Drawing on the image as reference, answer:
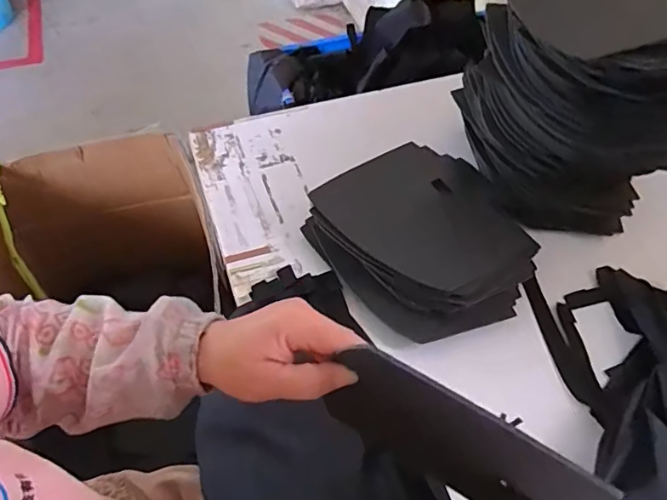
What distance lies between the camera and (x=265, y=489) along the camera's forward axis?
1.706 ft

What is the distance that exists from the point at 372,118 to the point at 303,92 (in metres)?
0.303

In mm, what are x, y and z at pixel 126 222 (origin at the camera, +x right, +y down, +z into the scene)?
(-500, -66, 1233)

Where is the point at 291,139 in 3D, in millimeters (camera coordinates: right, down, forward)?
(-67, -173, 817)

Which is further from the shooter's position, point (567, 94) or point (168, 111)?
point (168, 111)

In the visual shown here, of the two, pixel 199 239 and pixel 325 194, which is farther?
pixel 199 239

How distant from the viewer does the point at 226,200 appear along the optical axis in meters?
0.736

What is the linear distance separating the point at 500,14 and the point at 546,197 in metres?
0.268

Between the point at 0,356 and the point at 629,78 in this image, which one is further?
the point at 629,78

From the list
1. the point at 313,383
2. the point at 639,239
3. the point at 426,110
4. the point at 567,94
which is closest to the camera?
the point at 313,383

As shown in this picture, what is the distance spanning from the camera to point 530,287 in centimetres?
65.0

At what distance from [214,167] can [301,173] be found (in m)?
0.132

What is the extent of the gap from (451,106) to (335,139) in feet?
0.645

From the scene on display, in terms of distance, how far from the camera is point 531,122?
0.684 meters

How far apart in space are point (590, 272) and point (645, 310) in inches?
3.73

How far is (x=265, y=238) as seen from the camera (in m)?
0.706

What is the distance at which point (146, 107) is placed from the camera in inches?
80.69

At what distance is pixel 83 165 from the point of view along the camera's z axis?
1007mm

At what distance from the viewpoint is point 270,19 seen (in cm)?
225.3

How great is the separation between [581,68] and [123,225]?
3.371 feet

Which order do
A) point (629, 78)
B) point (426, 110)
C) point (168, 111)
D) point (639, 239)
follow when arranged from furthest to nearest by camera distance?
point (168, 111), point (426, 110), point (639, 239), point (629, 78)

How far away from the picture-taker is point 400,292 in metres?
0.610

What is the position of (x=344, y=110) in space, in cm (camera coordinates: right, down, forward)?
(1.8, -23.1, 86.4)
